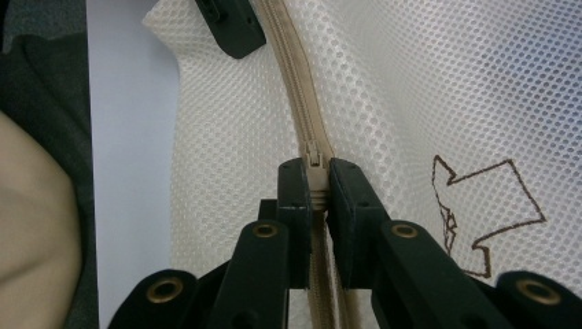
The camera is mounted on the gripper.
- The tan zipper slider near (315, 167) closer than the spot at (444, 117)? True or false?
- True.
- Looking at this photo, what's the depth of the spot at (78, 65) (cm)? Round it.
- Estimated at 27 cm.
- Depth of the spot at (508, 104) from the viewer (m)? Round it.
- I'd estimate 0.17 m.
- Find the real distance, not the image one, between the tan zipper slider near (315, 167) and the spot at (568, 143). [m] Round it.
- I'd say 0.15 m.
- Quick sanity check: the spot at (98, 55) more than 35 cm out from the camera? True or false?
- False.
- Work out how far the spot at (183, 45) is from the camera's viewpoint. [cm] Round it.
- Estimated at 18 cm.
